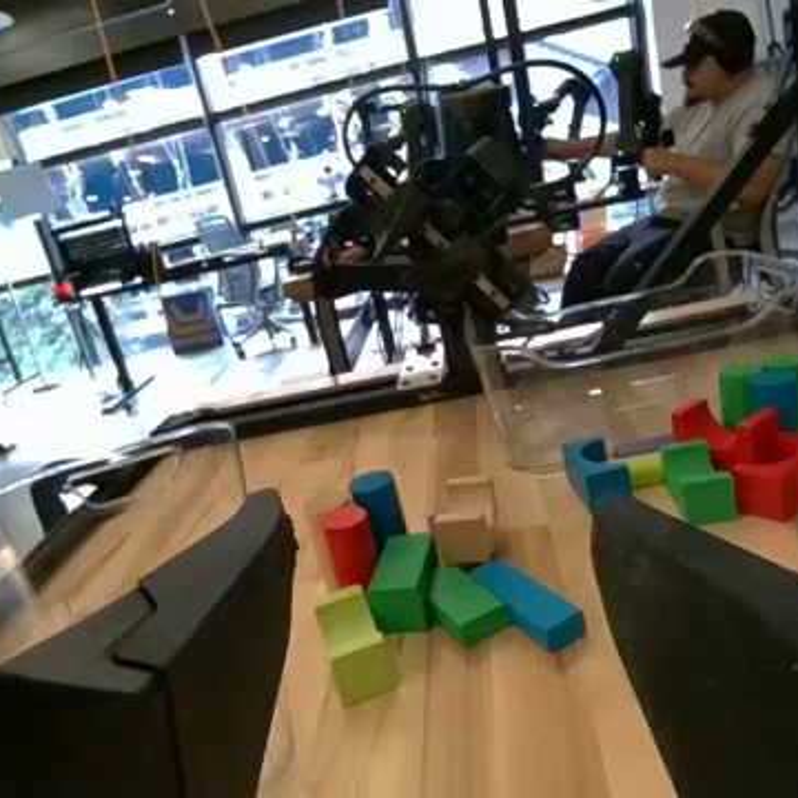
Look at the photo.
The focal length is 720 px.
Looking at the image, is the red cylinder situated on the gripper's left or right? Left.
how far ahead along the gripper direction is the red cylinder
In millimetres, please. 283 mm.
